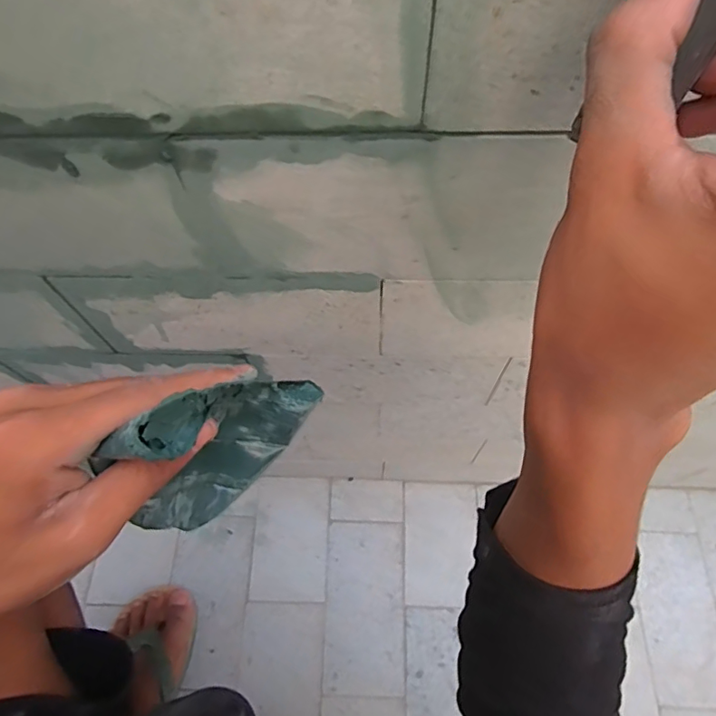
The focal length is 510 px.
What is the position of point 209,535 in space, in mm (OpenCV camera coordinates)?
(-203, 243, 704)

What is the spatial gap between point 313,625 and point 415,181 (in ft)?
2.010

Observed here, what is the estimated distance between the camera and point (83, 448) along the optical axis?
0.613 feet

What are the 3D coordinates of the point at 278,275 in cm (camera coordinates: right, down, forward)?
(-4.5, -4.7, 29.2)

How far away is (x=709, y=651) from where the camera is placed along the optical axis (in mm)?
651

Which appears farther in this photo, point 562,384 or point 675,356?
point 562,384

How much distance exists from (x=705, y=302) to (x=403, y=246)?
166mm

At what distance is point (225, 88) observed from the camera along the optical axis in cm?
18.6

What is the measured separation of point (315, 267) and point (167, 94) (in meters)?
0.116

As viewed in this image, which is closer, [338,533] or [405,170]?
[405,170]

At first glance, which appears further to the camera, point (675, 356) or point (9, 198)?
point (9, 198)

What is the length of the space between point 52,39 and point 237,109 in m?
0.062

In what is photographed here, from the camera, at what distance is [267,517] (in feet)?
2.348

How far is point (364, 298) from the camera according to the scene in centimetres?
31.5

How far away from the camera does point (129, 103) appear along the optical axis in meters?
0.194

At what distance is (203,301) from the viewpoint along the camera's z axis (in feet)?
1.056

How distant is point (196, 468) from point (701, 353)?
0.204 metres

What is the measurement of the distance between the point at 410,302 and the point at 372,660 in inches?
20.71

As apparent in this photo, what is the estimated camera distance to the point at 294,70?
0.181 meters

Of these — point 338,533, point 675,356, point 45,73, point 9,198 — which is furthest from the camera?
point 338,533

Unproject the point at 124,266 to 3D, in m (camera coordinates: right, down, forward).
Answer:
(-0.132, -0.052, 0.291)

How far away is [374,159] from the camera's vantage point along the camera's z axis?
0.216m

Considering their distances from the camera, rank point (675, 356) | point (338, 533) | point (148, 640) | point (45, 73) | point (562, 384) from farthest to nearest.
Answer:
point (338, 533) > point (148, 640) > point (45, 73) > point (562, 384) > point (675, 356)
